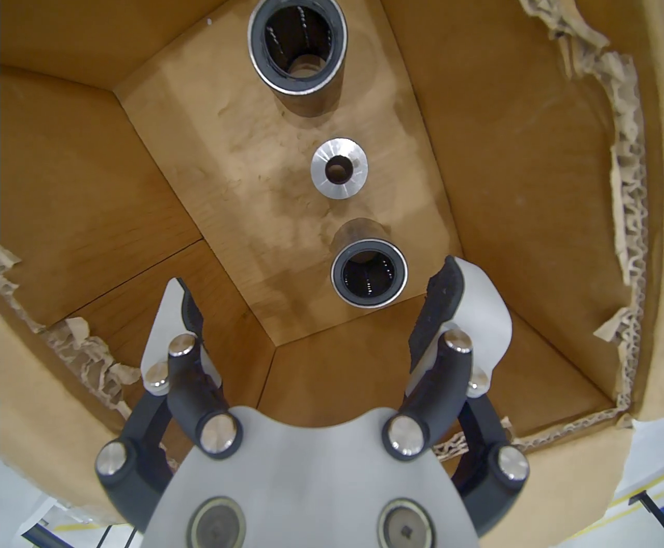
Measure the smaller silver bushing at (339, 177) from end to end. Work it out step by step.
Real span ≈ 3.8 cm
Opposite edges: (339, 138), (339, 199)
Span in pixels = 199 − 138 = 61 px
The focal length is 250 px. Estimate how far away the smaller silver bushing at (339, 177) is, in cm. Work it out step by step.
Distance from the camera = focal length × real span ÷ span in pixels = 250 × 3.8 ÷ 61 = 15.6 cm
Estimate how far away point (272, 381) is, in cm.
23.5
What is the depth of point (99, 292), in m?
0.129
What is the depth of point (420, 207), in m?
0.213
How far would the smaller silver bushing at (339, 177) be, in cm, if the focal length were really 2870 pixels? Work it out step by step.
Distance from the camera = focal length × real span ÷ span in pixels = 2870 × 3.8 ÷ 61 = 178.8 cm
